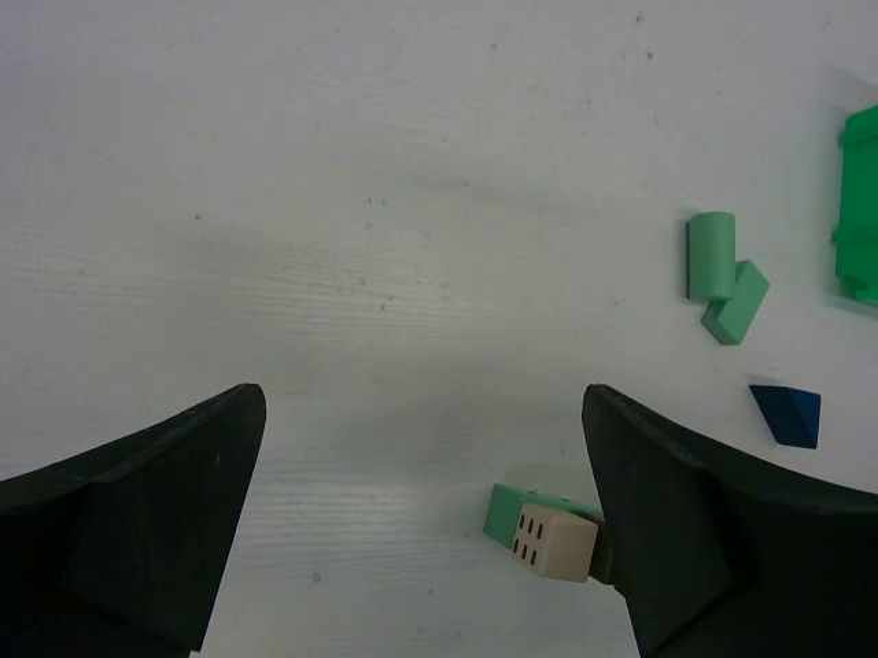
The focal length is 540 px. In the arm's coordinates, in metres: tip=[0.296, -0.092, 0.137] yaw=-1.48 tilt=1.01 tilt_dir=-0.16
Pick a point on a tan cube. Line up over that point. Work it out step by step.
Tan cube: at (553, 544)
Going straight down, the gripper lands at: (327, 410)
Gap right in the picture ≈ 0.100 m
Gap up in the picture ≈ -0.062 m
Picture right, in the arm's axes = (cos(yaw), sin(yaw)) = (cos(-1.48), sin(-1.48)) = (0.091, -0.996)
Picture up, in the arm's axes = (-sin(yaw), cos(yaw)) = (0.996, 0.091)
Move = gap right * picture right + gap up * picture up = 0.100 * (0.091, -0.996) + (-0.062) * (0.996, 0.091) = (-0.053, -0.105) m
Target = tip + move = (0.296, -0.092) + (-0.053, -0.105) = (0.243, -0.197) m
Distance to move = sqrt((-0.053)^2 + (-0.105)^2) = 0.118 m
Lined up before moving (within 0.02 m)? 0.118 >= 0.02, so no
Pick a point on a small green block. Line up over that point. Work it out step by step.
Small green block: at (508, 499)
Going straight down, the gripper lands at: (327, 410)
Gap right in the picture ≈ 0.098 m
Gap up in the picture ≈ -0.048 m
Picture right, in the arm's axes = (cos(yaw), sin(yaw)) = (cos(-1.48), sin(-1.48)) = (0.091, -0.996)
Picture up, in the arm's axes = (-sin(yaw), cos(yaw)) = (0.996, 0.091)
Move = gap right * picture right + gap up * picture up = 0.098 * (0.091, -0.996) + (-0.048) * (0.996, 0.091) = (-0.039, -0.102) m
Target = tip + move = (0.296, -0.092) + (-0.039, -0.102) = (0.257, -0.194) m
Distance to move = sqrt((-0.039)^2 + (-0.102)^2) = 0.109 m
Lined up before moving (within 0.02 m)? 0.109 >= 0.02, so no
